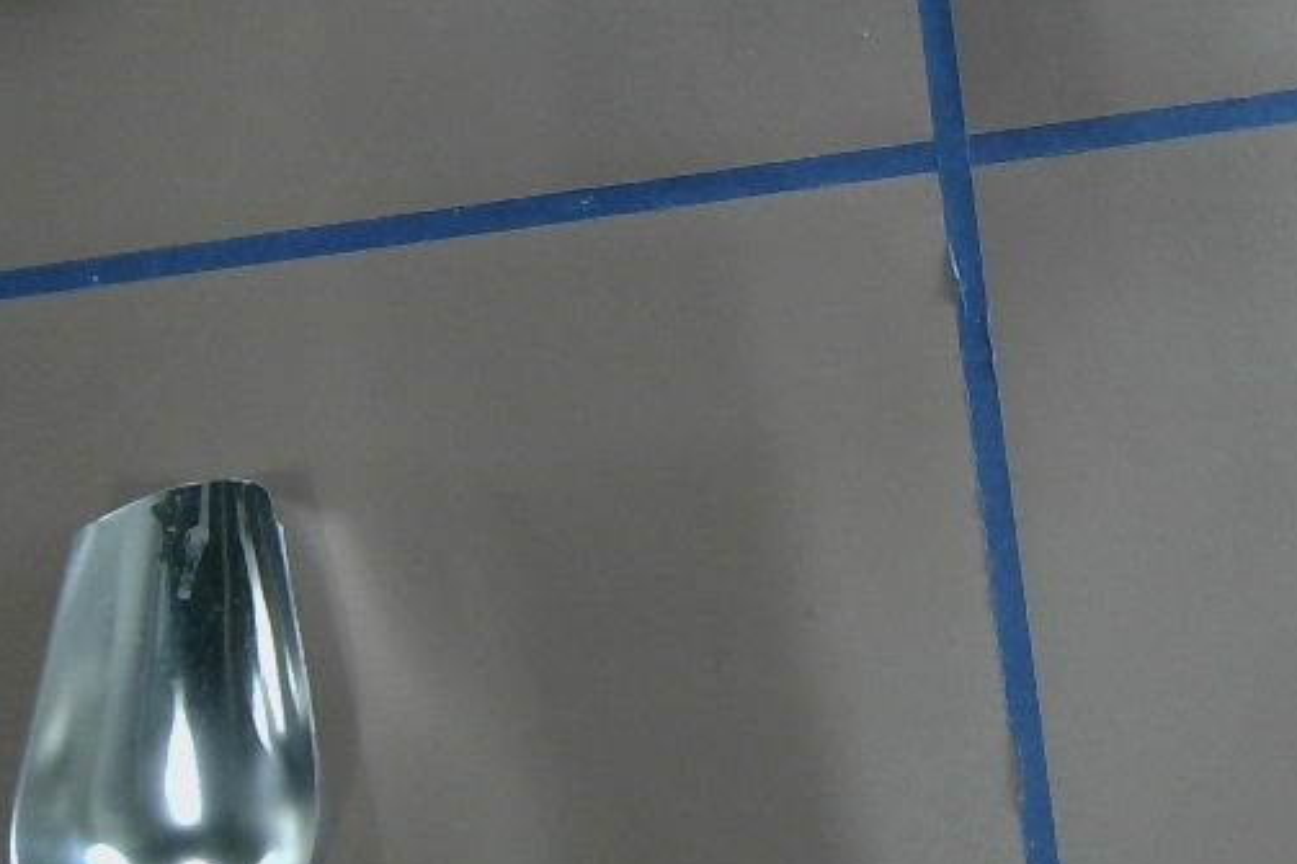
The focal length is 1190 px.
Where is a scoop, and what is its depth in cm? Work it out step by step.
Location: (168, 787)
Endpoints: (34, 710), (310, 710)
Apparent size = 310 - 34 = 276 px
Physical size: about 8.4 cm
Depth = focal length * physical size / apparent size = 1190 * 8.4 / 276 = 36.2 cm
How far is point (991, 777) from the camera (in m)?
0.369
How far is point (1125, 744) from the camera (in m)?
0.366
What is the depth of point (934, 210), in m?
0.375
